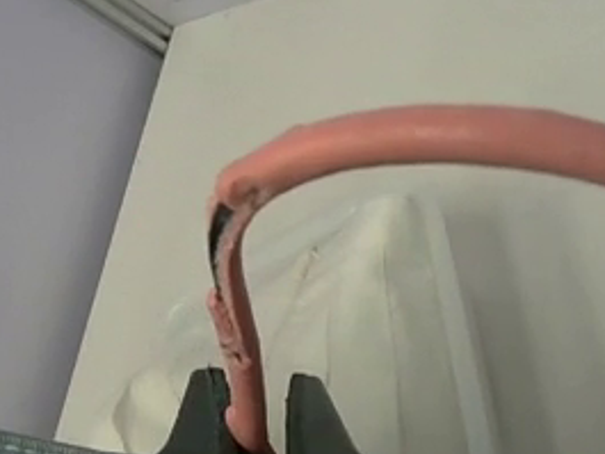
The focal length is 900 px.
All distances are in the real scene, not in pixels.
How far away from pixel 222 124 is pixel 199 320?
12.06 inches

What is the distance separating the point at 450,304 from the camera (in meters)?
0.538

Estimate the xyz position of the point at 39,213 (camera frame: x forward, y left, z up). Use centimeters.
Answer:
(96.2, 28.4, 1.4)

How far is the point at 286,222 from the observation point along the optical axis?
0.815 metres

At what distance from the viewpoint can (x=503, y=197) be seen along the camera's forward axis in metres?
0.669

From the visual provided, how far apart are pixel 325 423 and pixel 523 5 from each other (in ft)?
2.191

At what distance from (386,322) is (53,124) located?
576mm

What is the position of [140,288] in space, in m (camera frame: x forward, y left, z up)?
(0.920, 0.168, -0.064)

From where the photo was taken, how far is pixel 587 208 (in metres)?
0.619

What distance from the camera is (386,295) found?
54.5 cm

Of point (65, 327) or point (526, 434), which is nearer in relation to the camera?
point (526, 434)

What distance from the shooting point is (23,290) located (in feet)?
3.090

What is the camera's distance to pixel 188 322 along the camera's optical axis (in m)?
0.689

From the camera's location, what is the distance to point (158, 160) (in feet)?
3.244

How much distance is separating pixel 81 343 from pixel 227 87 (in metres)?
0.316

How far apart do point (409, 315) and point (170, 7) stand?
62.3 cm

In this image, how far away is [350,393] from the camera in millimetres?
524

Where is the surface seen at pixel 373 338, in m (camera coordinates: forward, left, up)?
(0.535, -0.042, -0.067)

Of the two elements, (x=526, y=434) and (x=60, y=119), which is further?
(x=60, y=119)

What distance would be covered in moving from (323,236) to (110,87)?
20.11 inches
